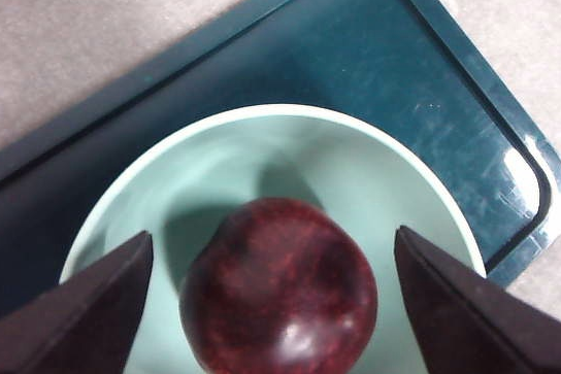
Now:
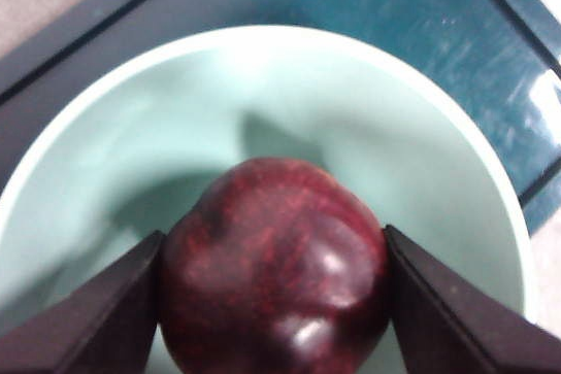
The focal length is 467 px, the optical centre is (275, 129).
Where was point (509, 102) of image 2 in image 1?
[483, 177]
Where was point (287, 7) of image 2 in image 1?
[302, 85]
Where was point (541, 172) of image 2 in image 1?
[508, 239]
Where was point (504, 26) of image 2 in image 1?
[481, 112]
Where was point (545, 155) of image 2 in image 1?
[512, 223]
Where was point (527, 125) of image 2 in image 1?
[497, 197]
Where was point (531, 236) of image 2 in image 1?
hidden
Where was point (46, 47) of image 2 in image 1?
[101, 105]
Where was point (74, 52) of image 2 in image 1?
[124, 110]
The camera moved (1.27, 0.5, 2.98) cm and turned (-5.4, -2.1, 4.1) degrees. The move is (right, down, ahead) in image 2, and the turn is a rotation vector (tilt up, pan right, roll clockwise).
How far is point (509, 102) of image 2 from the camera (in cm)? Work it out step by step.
Same point in image 1: (483, 177)
Lens distortion: small
Without the rotation = (483, 177) rotated by (5.4, 2.1, -4.1) degrees = (504, 118)
Disparity in y = 118 - 102 = 16 px
Pixels from centre = 118 - 129 = -11 px
Depth = (focal length * move down - pixels from centre * move ahead) / disparity = (467 * 0.5 - (-11) * 2.98) / 16 = (233.5 - (-32.78)) / 16 = 266.28 / 16 = 16.6 cm
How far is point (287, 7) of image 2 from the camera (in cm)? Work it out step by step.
Same point in image 1: (302, 85)
Lens distortion: small
Without the rotation = (302, 85) rotated by (5.4, 2.1, -4.1) degrees = (315, 37)
Disparity in y = 37 - 7 = 30 px
Pixels from centre = 37 - 129 = -92 px
Depth = (focal length * move down - pixels from centre * move ahead) / disparity = (467 * 0.5 - (-92) * 2.98) / 30 = (233.5 - (-274.16)) / 30 = 507.66 / 30 = 16.9 cm
